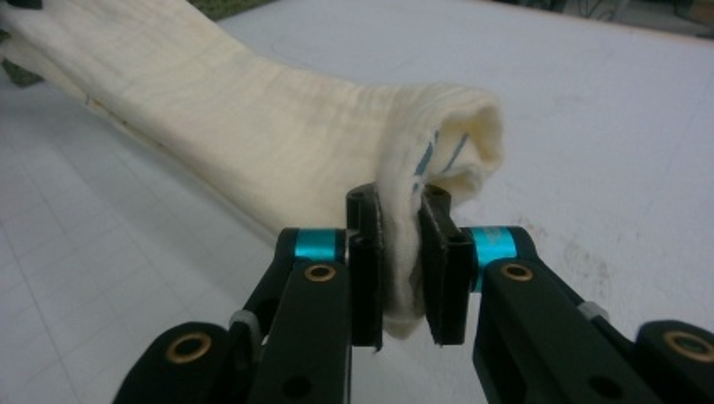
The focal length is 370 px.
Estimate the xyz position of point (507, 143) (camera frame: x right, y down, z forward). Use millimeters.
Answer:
(97, -37, 235)

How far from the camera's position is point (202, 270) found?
0.590ft

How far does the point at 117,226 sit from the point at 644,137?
323 millimetres

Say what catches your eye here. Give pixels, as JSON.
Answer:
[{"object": "mat", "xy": [290, 133]}]

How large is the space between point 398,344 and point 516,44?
0.311 m

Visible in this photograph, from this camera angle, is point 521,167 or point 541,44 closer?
point 521,167

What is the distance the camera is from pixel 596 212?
0.619ft

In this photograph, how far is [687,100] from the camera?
0.257 meters

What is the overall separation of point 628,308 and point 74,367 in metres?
0.230

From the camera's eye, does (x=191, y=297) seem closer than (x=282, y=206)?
No

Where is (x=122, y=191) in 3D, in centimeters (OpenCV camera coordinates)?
(-14.6, -0.6, 22.7)

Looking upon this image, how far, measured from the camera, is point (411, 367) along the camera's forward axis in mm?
141

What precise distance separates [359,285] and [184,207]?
16.8 cm

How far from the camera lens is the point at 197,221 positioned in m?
0.203

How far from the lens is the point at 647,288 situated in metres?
0.157

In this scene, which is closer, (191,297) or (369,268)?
(369,268)

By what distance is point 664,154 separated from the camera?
0.218 metres

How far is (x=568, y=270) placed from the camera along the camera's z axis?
16.6 centimetres
